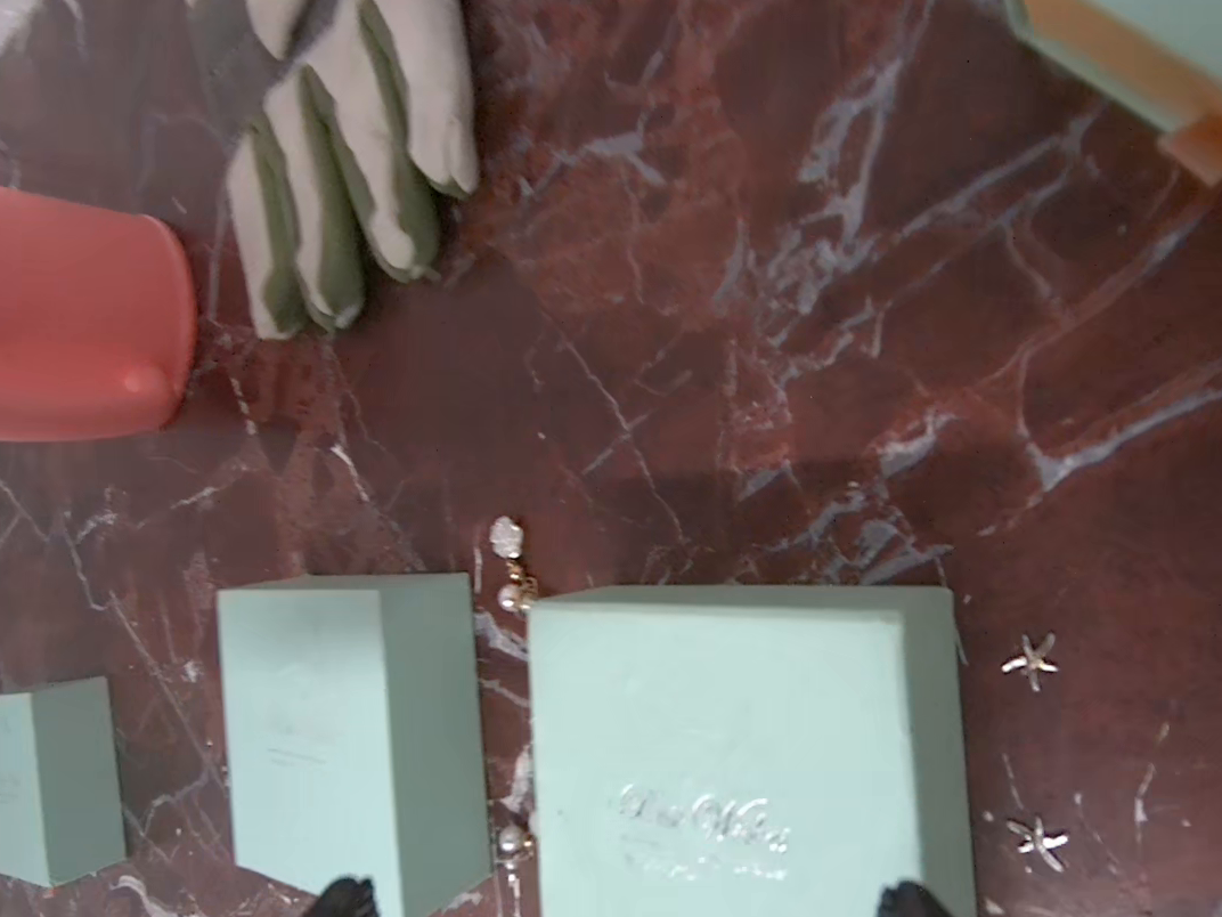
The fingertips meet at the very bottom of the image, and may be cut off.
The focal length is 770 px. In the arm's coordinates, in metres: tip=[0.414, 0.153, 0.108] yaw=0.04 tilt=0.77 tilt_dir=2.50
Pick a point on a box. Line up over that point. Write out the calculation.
Box: at (349, 657)
Where the gripper would land: (823, 758)
Error right in the image ≈ -0.146 m
Error up in the image ≈ -0.003 m
Image right, in the arm's axes = (cos(yaw), sin(yaw)) = (cos(0.04), sin(0.04)) = (0.999, 0.040)
Image up, in the arm's axes = (-sin(yaw), cos(yaw)) = (-0.040, 0.999)
Move = error right × image right + error up × image up = -0.146 × (0.999, 0.040) + (-0.003) × (-0.040, 0.999) = (-0.146, -0.009) m
Goal = tip + move = (0.414, 0.153) + (-0.146, -0.009) = (0.268, 0.144) m
Length of the move = √((-0.146)² + (-0.009)²) = 0.146 m
Already lined up (within 0.02 m)? 0.146 ≥ 0.02, so no
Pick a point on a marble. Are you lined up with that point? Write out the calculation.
Marble: at (842, 315)
Where the gripper would land: (823, 758)
Error right in the image ≈ -0.010 m, ignoring height (the point only appears right of the landing spot because of the viewpoint)
Error up in the image ≈ 0.084 m
Image right, in the arm's axes = (cos(yaw), sin(yaw)) = (cos(0.04), sin(0.04)) = (0.999, 0.040)
Image up, in the arm's axes = (-sin(yaw), cos(yaw)) = (-0.040, 0.999)
Move = error right × image right + error up × image up = -0.010 × (0.999, 0.040) + 0.084 × (-0.040, 0.999) = (-0.013, 0.084) m
Goal = tip + move = (0.414, 0.153) + (-0.013, 0.084) = (0.401, 0.237) m
Length of the move = √((-0.013)² + 0.084²) = 0.085 m
Lined up (within 0.02 m)? 0.085 ≥ 0.02, so no
